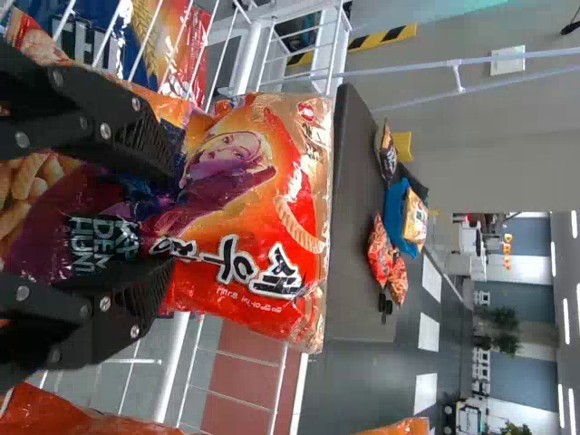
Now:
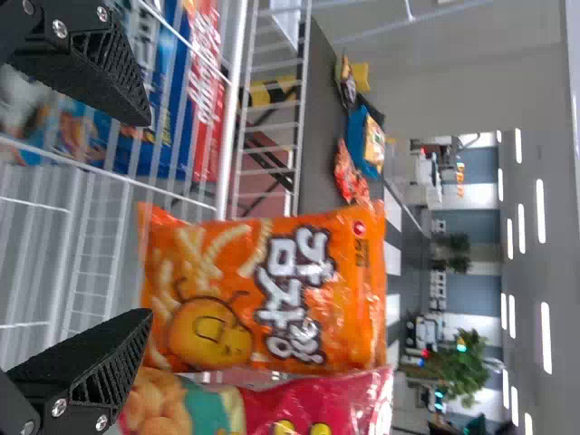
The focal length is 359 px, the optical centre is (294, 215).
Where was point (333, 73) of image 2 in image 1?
[372, 143]
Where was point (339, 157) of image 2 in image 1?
[374, 236]
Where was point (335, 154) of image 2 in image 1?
[370, 233]
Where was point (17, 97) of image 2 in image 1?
out of view
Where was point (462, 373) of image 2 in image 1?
out of view
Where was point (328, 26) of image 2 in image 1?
[370, 94]
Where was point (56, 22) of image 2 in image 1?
on the gripper
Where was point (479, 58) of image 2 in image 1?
[539, 133]
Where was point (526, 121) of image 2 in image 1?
out of view
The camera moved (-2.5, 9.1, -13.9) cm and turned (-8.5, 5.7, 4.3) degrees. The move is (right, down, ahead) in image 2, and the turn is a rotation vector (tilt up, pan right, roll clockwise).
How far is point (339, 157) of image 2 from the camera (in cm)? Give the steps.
Same point in image 1: (374, 236)
Lens distortion: small
Without the rotation = (374, 236) rotated by (8.5, -5.7, -4.3) degrees = (337, 178)
Disparity in y = 178 - 157 = 21 px
Pixels from centre = 178 - 215 = -37 px
Depth = (focal length * move down - pixels from centre * move ahead) / disparity = (359 * 9.1 - (-37) * (-13.9)) / 21 = (3266.9 - 514.3) / 21 = 2752.6 / 21 = 131.1 cm
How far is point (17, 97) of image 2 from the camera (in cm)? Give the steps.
Same point in image 1: out of view, so can't triangulate
Depth by eye ≈ 37.5 cm
